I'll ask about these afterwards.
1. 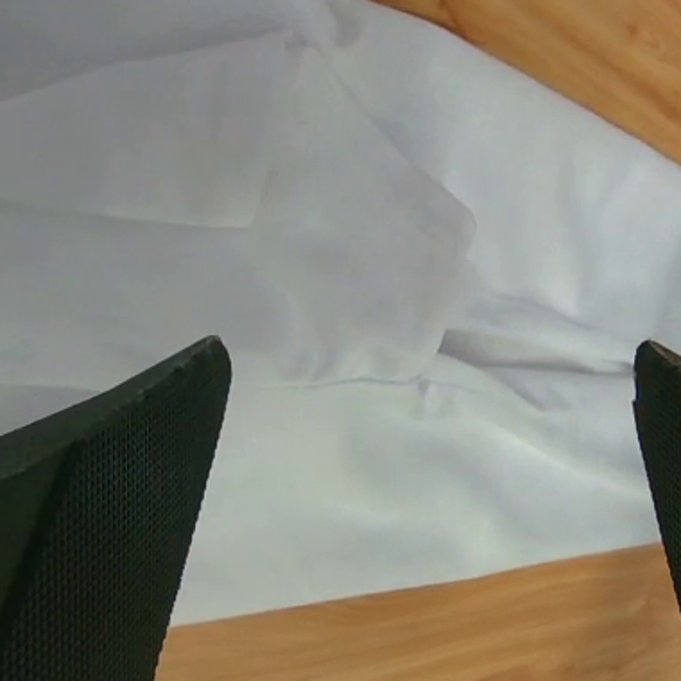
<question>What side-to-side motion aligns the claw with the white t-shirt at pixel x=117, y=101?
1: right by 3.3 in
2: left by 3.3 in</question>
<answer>2</answer>
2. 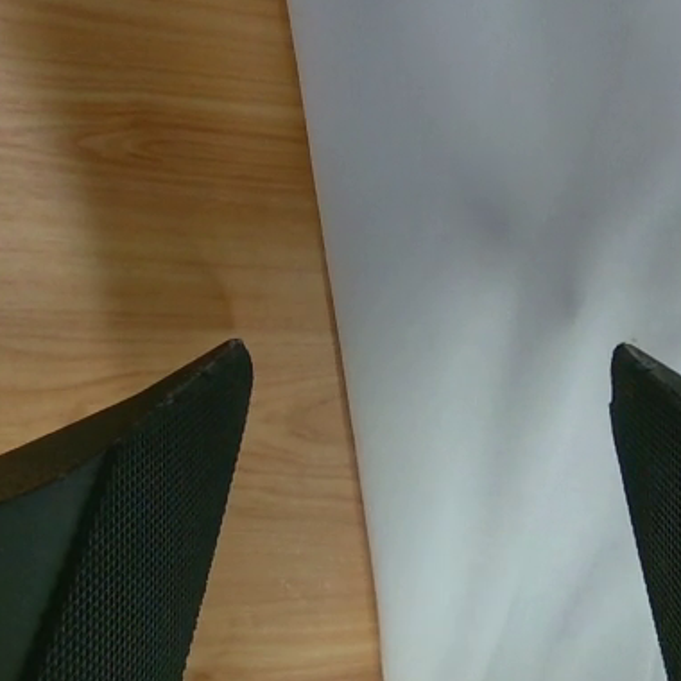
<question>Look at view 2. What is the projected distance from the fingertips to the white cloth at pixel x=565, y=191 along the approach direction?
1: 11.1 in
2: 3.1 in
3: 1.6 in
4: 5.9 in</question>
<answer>3</answer>
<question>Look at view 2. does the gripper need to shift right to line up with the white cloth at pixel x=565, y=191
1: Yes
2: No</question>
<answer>1</answer>
